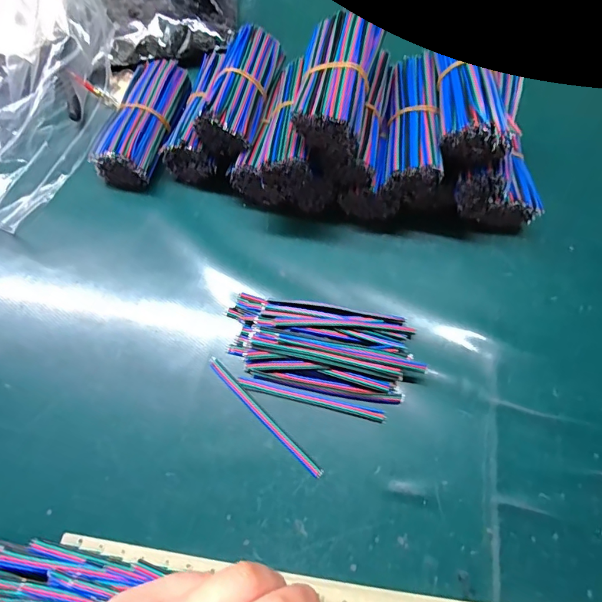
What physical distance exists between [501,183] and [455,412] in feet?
0.496

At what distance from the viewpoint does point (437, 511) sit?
0.249 meters

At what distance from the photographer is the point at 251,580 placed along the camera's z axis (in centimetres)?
16.8

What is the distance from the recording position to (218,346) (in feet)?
0.920

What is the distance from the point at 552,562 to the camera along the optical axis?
242mm

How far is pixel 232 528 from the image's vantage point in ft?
0.793

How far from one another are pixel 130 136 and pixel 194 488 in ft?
0.805

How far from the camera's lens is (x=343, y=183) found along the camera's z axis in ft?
0.988

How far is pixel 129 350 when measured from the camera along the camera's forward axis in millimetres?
279

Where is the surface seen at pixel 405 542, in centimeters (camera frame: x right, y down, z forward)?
(6.0, 13.8, 24.2)

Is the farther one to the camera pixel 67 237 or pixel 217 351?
pixel 67 237

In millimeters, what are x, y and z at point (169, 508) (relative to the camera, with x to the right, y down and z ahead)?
(-75, 119, 243)

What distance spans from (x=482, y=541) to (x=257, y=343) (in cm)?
17.4

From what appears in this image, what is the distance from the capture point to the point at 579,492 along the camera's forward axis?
0.843ft

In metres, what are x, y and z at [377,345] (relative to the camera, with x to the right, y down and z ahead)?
(0.049, 0.029, 0.275)

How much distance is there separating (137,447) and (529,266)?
11.84 inches

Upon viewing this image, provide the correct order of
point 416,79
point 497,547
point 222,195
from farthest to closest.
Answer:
point 222,195, point 416,79, point 497,547

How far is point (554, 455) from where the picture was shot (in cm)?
26.4

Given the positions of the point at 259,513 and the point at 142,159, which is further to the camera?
the point at 142,159

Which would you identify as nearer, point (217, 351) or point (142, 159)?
point (217, 351)

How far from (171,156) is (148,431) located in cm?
19.7

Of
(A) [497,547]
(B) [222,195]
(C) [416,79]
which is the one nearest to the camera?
(A) [497,547]

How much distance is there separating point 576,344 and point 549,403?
0.050m
